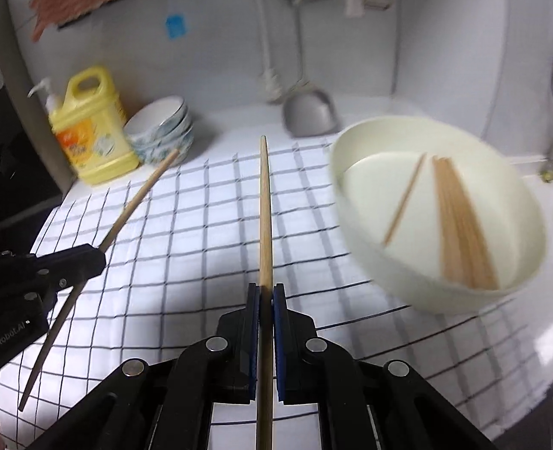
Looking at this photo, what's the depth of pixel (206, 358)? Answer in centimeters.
Maybe 6.7 centimeters.
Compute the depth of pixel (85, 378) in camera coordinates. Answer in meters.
0.193 meters, roughly.
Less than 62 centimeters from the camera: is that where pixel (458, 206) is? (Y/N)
Y
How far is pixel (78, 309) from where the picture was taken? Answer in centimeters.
It's 25.4 centimeters away.
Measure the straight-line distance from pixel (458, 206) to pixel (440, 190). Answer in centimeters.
It comes to 3.5 centimeters.
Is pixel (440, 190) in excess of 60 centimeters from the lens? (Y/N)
N
